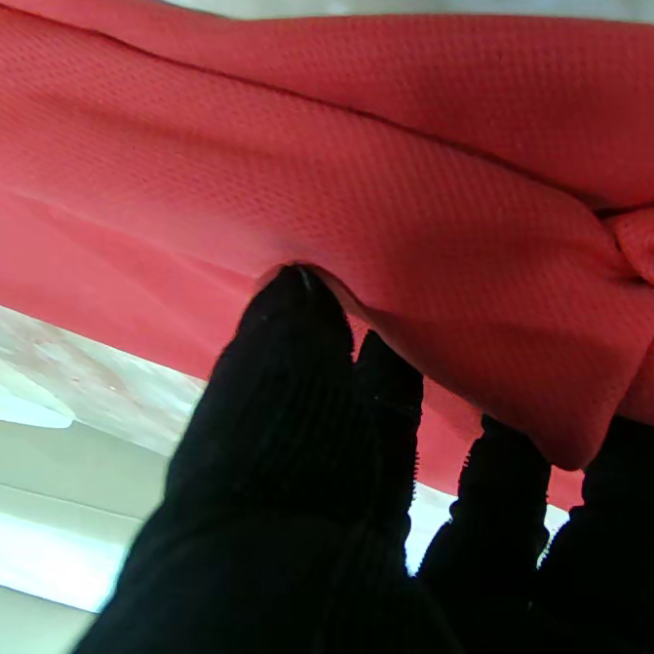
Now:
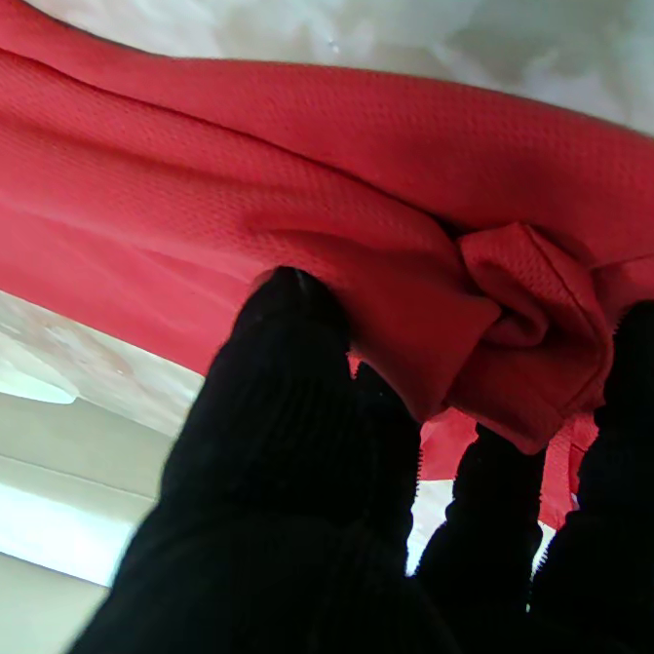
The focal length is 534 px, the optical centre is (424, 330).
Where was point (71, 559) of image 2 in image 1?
[70, 589]
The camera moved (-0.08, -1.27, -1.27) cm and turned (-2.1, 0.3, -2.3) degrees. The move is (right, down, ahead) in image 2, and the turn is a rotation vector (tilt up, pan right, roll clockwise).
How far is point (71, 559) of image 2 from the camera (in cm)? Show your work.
Same point in image 1: (70, 589)
Lens distortion: small
Corrected for the turn = (70, 589) rotated by (2.1, -0.3, 2.3) degrees = (62, 552)
Shift in x = 62 - 71 = -9 px, too small to triangulate
Estimated depth ~ 52.6 cm
